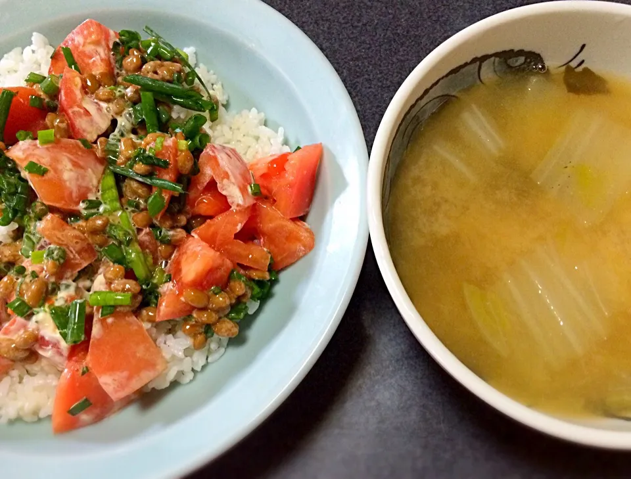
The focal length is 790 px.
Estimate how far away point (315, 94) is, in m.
0.305
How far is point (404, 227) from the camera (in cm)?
24.0
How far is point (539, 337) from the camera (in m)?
0.234
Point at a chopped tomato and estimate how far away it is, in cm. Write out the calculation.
Position in the image: (62, 171)
Edges: (10, 148), (97, 188)
Span in pixels = sqrt((97 - 10)**2 + (188 - 148)**2) = 96 px
Actual span ~ 3.5 cm
Distance = focal length * actual span / span in pixels = 790 * 3.5 / 96 = 28.8 cm
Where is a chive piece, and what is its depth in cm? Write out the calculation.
Position in the image: (148, 179)
Edges: (109, 167), (185, 192)
Span in pixels = sqrt((185 - 109)**2 + (192 - 167)**2) = 80 px
Actual span ~ 2.9 cm
Distance = focal length * actual span / span in pixels = 790 * 2.9 / 80 = 28.6 cm
